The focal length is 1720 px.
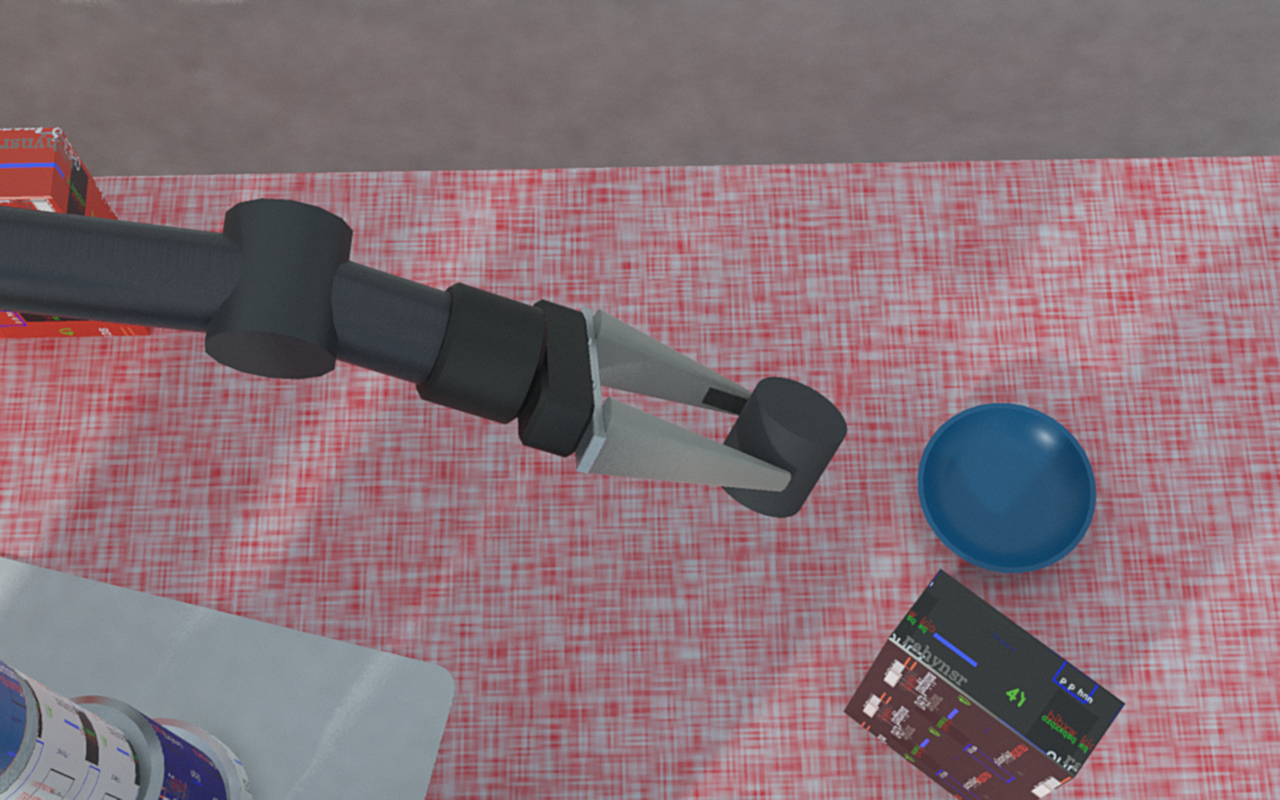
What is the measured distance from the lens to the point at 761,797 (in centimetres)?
85.4

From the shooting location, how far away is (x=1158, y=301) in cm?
94.6

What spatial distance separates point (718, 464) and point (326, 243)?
197 mm

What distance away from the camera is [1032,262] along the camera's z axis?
37.57 inches

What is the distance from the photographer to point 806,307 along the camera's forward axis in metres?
0.946

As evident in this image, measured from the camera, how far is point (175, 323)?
71.9 cm

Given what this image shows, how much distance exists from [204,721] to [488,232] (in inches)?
11.99

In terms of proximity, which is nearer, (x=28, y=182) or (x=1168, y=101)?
(x=28, y=182)

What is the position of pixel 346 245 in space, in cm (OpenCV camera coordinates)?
(-12.7, -6.7, 74.2)

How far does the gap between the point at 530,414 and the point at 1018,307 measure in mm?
330

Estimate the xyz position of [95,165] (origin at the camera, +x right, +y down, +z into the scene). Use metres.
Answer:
(-0.420, -0.181, 1.327)

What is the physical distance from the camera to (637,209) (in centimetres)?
96.7

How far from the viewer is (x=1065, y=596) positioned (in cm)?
88.9

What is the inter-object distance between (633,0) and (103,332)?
413 mm

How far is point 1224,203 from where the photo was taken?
0.966 meters

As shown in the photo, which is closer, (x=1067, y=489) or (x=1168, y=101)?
(x=1067, y=489)

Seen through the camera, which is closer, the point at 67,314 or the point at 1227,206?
the point at 67,314
